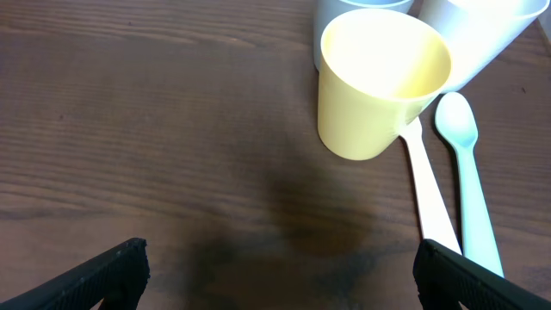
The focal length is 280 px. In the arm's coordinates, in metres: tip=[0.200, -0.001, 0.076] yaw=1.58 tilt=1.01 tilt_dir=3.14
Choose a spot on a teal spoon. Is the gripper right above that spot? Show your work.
Teal spoon: pixel (456, 125)
Where the gripper would land: (271, 286)
Gap right in the picture ~ 0.149 m
Gap up in the picture ~ 0.121 m
Picture right, in the arm's axes = (cos(yaw), sin(yaw)) = (cos(1.58), sin(1.58)) = (-0.009, 1.000)
Picture up, in the arm's axes = (-sin(yaw), cos(yaw)) = (-1.000, -0.009)
Move = gap right * picture right + gap up * picture up = 0.149 * (-0.009, 1.000) + 0.121 * (-1.000, -0.009) = (-0.122, 0.148) m
Goal = tip + move = (0.200, -0.001) + (-0.122, 0.148) = (0.078, 0.147) m
Length of the move = sqrt((-0.122)**2 + 0.148**2) = 0.192 m
Lined up (within 0.02 m)? 0.192 >= 0.02, so no
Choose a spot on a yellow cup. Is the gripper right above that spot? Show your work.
Yellow cup: pixel (385, 69)
Where the gripper would land: (271, 286)
Gap right in the picture ~ 0.080 m
Gap up in the picture ~ 0.140 m
Picture right, in the arm's axes = (cos(yaw), sin(yaw)) = (cos(1.58), sin(1.58)) = (-0.009, 1.000)
Picture up, in the arm's axes = (-sin(yaw), cos(yaw)) = (-1.000, -0.009)
Move = gap right * picture right + gap up * picture up = 0.080 * (-0.009, 1.000) + 0.140 * (-1.000, -0.009) = (-0.141, 0.079) m
Goal = tip + move = (0.200, -0.001) + (-0.141, 0.079) = (0.059, 0.078) m
Length of the move = sqrt((-0.141)**2 + 0.079**2) = 0.162 m
Lined up (within 0.02 m)? 0.162 >= 0.02, so no
